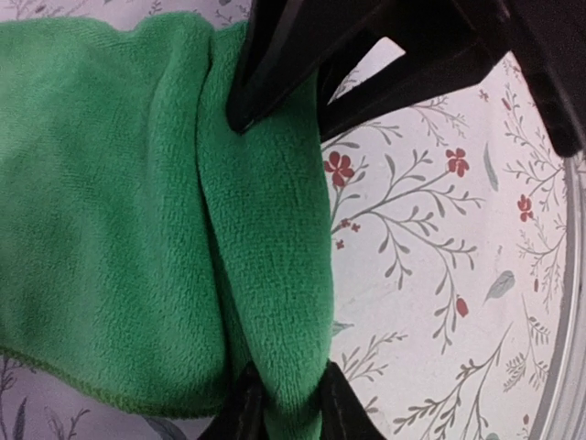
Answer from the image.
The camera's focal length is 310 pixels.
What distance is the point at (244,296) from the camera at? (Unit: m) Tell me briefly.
0.083 meters, roughly.
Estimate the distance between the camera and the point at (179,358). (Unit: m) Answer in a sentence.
It's 0.087 meters away.
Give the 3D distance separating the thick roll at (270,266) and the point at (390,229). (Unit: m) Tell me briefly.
Estimated: 0.071 meters.
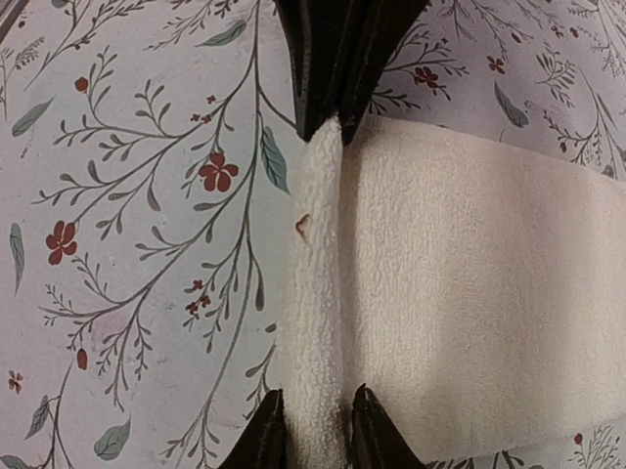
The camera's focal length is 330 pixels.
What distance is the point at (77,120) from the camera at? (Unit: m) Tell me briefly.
0.121 meters, roughly.
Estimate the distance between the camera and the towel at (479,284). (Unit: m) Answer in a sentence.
It's 0.115 meters away.
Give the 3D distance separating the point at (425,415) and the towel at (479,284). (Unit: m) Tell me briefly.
Estimated: 0.053 meters.
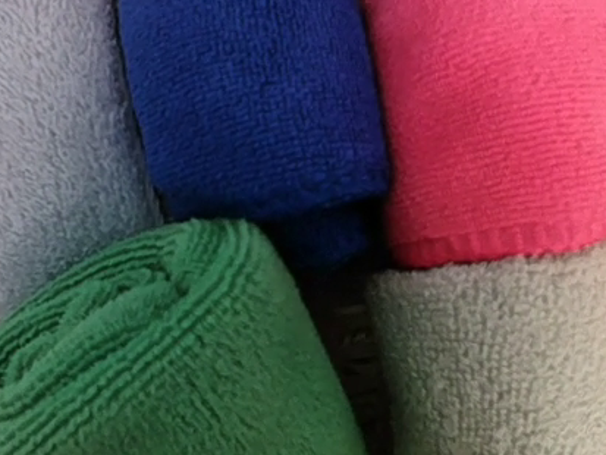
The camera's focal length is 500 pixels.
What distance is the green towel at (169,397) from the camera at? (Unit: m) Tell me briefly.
0.062 meters, roughly.
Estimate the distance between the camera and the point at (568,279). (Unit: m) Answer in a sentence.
It's 0.078 meters away.
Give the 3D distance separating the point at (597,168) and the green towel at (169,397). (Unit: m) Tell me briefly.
Estimated: 0.077 meters.
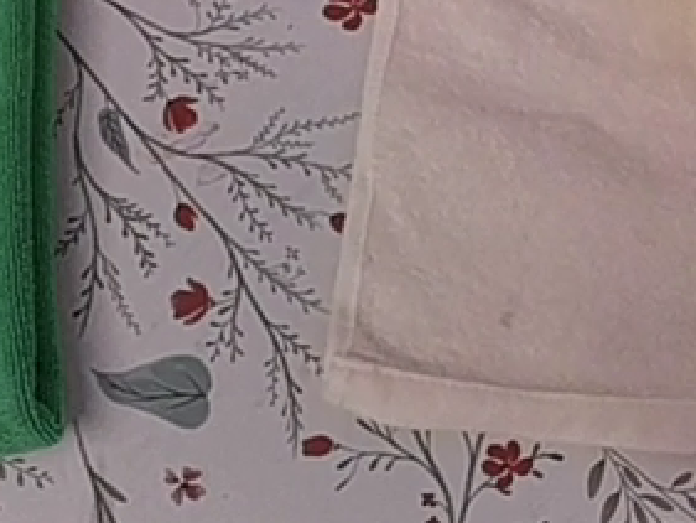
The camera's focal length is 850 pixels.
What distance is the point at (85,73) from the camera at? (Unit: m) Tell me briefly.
0.247 meters, roughly.
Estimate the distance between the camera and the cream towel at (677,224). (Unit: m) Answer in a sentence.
It's 0.232 meters away.
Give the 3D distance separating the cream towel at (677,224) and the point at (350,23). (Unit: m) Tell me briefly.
Estimated: 0.114 meters.
